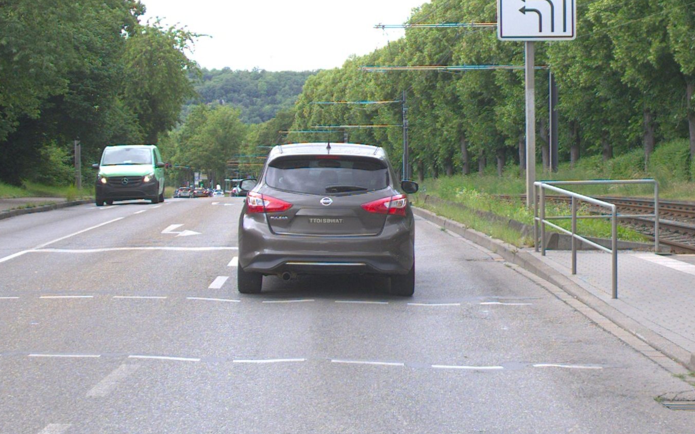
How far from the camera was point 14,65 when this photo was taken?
1991 inches

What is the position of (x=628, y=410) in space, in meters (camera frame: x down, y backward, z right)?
(1.18, -10.81, 1.72)

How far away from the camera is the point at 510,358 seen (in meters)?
13.2

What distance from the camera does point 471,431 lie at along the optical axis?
9942 millimetres

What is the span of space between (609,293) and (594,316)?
5.55ft

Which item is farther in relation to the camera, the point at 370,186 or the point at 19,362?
the point at 370,186

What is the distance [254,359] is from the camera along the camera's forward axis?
12864mm

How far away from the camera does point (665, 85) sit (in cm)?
6835

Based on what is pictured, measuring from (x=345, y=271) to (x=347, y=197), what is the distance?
2.29 ft

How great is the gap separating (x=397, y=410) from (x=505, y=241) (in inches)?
598

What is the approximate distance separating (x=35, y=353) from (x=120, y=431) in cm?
360

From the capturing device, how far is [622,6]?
2508 inches

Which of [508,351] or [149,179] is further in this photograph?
[149,179]

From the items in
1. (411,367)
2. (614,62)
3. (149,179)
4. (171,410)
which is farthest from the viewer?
(614,62)

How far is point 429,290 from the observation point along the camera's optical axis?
675 inches

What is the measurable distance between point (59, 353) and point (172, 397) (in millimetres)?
2251

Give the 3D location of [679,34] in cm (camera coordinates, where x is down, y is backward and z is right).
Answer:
(-626, -6055, 1146)

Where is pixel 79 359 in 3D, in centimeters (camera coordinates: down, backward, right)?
(99, -1243, -188)

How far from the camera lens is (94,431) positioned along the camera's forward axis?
9.39 metres

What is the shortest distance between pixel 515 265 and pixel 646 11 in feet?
136

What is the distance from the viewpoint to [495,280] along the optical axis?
63.7 ft

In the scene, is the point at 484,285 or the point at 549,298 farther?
the point at 484,285

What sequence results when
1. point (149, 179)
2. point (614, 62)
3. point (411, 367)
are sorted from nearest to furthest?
point (411, 367) → point (149, 179) → point (614, 62)
